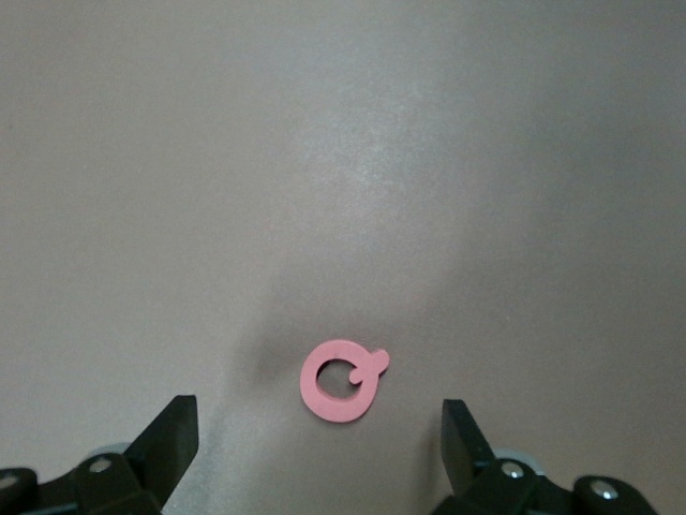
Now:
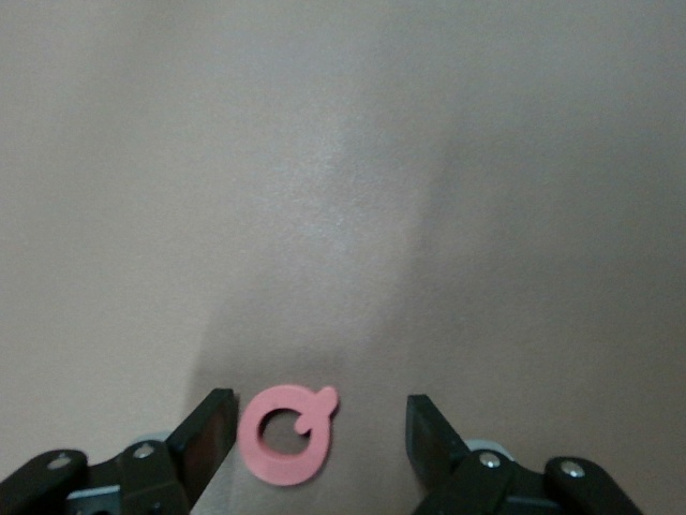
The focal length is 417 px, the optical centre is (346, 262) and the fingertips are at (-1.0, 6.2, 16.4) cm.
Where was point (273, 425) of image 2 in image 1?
[329, 371]
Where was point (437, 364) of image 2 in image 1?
[479, 352]
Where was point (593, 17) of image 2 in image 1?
out of view
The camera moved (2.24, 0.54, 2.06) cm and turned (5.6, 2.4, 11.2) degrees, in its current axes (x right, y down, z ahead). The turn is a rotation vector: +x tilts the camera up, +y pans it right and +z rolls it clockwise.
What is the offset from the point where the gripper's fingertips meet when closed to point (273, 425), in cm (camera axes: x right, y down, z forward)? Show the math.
Match in image 1: (329, 371)
Lens distortion: small
Without the rotation = (329, 371) rotated by (-5.6, -2.4, -11.2) degrees = (337, 419)
Shift in x = 337 - 273 = 64 px
Pixels from centre = 337 - 346 = -9 px
Depth = (focal length × move right - pixels from centre × move ahead) / shift = (417 × 2.24 - (-9) × 2.06) / 64 = (934.08 - (-18.54)) / 64 = 952.62 / 64 = 14.9 cm
Right of the camera = (x - centre x) × depth / focal length = (273 - 346) × 14.9 / 417 = -2.6 cm
Down from the camera = (y - centre y) × depth / focal length = (425 - 262) × 14.9 / 417 = 5.8 cm
From the fingertips = (right, down, depth) - fingertips = (-2.6, 5.8, 14.9) - (-1.0, 6.2, 16.4) = (-1.6, -0.4, -1.5) cm
Between the fingers? yes
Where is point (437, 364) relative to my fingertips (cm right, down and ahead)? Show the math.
Match in image 1: (479, 352)
Lens distortion: small
Without the rotation = (479, 352) rotated by (-5.6, -2.4, -11.2) degrees = (482, 367)
Shift in x = 482 - 437 = 45 px
Pixels from centre = 482 - 346 = 136 px
Depth = (focal length × move right - pixels from centre × move ahead) / shift = (417 × 2.24 - 136 × 2.06) / 45 = (934.08 - 280.16) / 45 = 653.92 / 45 = 14.5 cm
Right of the camera = (x - centre x) × depth / focal length = (437 - 346) × 14.5 / 417 = 3.2 cm
Down from the camera = (y - centre y) × depth / focal length = (364 - 262) × 14.5 / 417 = 3.5 cm
From the fingertips = (right, down, depth) - fingertips = (3.2, 3.5, 14.5) - (-1.0, 6.2, 16.4) = (4.2, -2.7, -1.9) cm
Between the fingers? no
